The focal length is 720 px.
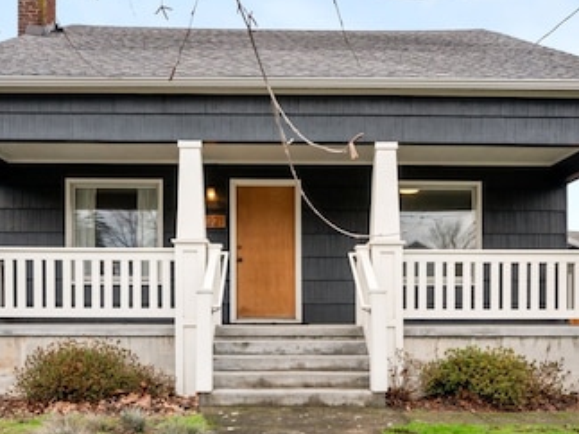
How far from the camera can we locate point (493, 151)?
984cm

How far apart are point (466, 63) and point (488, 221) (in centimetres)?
255

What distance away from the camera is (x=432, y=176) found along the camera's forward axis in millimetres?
10742

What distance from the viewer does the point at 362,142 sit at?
28.5 ft

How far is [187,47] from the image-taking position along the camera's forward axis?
10.8m

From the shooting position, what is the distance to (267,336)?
8646 millimetres

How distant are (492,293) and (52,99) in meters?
5.55

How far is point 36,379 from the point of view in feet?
24.6

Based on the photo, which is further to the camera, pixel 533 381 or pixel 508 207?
pixel 508 207

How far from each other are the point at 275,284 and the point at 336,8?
8.21 metres

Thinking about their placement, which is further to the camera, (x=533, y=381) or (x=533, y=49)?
(x=533, y=49)

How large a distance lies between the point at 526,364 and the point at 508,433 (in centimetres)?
191

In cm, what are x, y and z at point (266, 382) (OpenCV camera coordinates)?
(-24, 176, 774)

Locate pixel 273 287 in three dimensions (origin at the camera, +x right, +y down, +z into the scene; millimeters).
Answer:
(-231, 1039, 10708)

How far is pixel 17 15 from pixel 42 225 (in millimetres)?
3423

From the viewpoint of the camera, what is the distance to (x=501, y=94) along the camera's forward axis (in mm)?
8309

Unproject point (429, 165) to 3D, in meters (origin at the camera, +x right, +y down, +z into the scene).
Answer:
(2.09, -0.77, 10.72)

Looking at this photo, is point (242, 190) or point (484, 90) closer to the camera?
point (484, 90)

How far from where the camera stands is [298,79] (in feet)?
26.5

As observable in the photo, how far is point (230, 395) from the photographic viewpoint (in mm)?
7527

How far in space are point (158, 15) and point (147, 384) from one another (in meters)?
5.67
